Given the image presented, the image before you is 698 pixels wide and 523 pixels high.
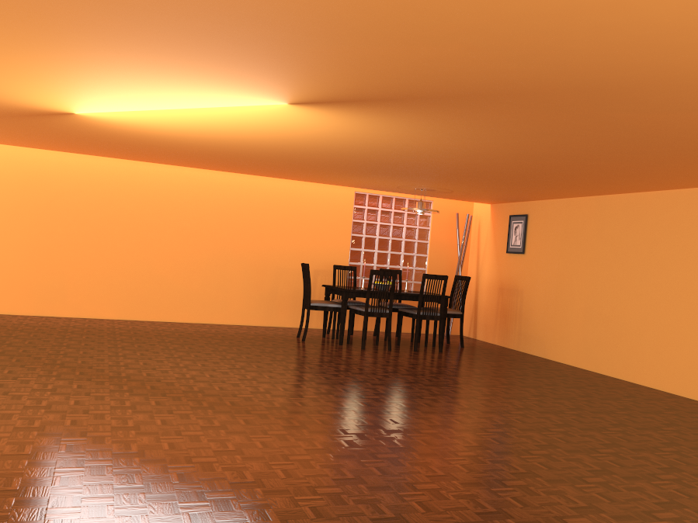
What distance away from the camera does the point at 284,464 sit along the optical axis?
294 cm

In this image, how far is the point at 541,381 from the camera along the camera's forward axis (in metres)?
5.76

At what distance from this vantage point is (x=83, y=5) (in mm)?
2446

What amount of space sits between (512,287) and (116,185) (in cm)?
461

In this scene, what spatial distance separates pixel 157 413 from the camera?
3635 mm

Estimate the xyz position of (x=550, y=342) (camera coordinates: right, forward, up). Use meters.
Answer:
(2.14, 7.28, -0.86)

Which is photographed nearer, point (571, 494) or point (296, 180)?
point (571, 494)

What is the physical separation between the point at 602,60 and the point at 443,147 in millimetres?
2202

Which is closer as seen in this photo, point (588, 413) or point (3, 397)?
point (3, 397)

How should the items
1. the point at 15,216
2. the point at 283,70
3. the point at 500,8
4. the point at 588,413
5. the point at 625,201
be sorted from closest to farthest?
1. the point at 500,8
2. the point at 283,70
3. the point at 588,413
4. the point at 625,201
5. the point at 15,216

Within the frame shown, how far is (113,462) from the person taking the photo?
2.78 m

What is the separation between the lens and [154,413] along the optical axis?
3614 millimetres

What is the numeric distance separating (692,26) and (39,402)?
344 centimetres

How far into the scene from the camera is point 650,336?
5970 mm

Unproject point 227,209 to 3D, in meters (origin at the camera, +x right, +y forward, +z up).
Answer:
(-1.40, 7.96, 0.60)

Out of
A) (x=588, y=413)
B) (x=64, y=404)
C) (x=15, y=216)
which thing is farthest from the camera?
(x=15, y=216)

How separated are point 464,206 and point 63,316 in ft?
16.5

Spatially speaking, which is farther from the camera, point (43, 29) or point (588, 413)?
point (588, 413)

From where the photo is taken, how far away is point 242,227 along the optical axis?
8.03 metres

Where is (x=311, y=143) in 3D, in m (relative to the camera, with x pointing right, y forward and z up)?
(-0.27, 5.09, 0.87)

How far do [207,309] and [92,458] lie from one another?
5158 millimetres

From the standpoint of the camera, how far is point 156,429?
332 centimetres

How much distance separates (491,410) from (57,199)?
525 centimetres
